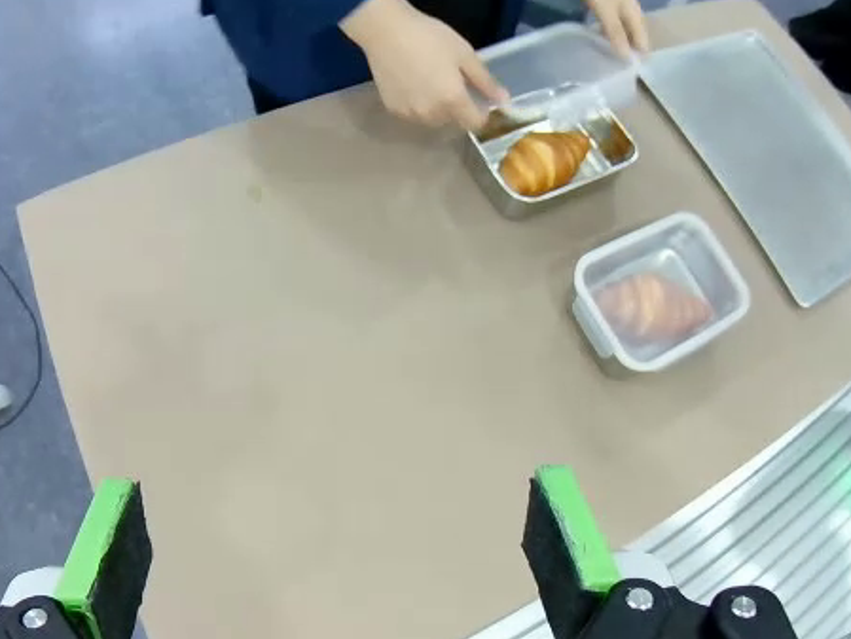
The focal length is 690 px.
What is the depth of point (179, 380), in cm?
64.9
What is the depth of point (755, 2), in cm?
96.2
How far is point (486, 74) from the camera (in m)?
0.627
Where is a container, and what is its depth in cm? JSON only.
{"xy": [675, 251], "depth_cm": 71.4}
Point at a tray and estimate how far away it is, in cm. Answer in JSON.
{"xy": [815, 209], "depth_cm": 77.6}
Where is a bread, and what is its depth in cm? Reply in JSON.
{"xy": [541, 162], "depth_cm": 71.6}
